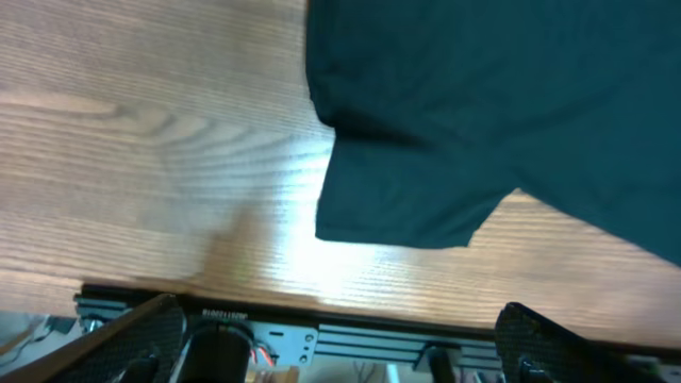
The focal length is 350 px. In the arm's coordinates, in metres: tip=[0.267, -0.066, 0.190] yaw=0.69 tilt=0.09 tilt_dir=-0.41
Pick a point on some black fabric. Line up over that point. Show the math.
Black fabric: pixel (485, 97)
Where the gripper would land: (332, 105)
Error right in the picture ≈ 0.117 m
Error up in the picture ≈ 0.008 m
Picture right, in the arm's axes = (cos(yaw), sin(yaw)) = (cos(0.69), sin(0.69)) = (0.771, 0.637)
Picture up, in the arm's axes = (-sin(yaw), cos(yaw)) = (-0.637, 0.771)
Move = error right × picture right + error up × picture up = 0.117 × (0.771, 0.637) + 0.008 × (-0.637, 0.771) = (0.085, 0.081) m
Target = tip + move = (0.267, -0.066) + (0.085, 0.081) = (0.352, 0.015) m
Length of the move = √(0.085² + 0.081²) = 0.117 m
Lined up before moving (within 0.02 m)? 0.117 ≥ 0.02, so no
